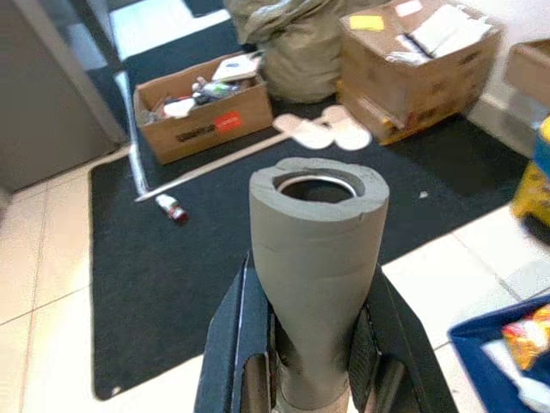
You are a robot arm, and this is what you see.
(1) Camera distance of the broom handle at 319,258? Roughly is fine.
Solution: 0.06 meters
(2) Tell me how far into the scene point 414,197 sits, measured from the camera. Roughly is fine.
Solution: 1.00 meters
(3) Looking at this photo, is point 242,131 or point 35,298 farther from where the picture was taken?
Solution: Point 242,131
(4) Distance of point 523,386 from the lens? Roughly is fine.
Solution: 0.62 meters
(5) From this vantage point, how far off is point 505,204? Roughly is fine.
Solution: 0.94 meters
